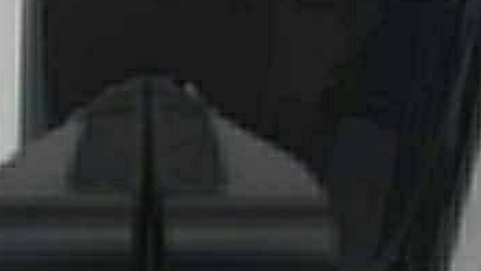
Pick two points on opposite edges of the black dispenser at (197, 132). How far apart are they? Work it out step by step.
True span ≈ 29.3 cm
Edge pixels: (20, 106), (473, 173)
Span in the image = sqrt((473 - 20)^2 + (173 - 106)^2) = 458 px
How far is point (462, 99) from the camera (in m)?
0.534
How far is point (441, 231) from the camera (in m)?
0.569
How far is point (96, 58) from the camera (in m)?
0.574
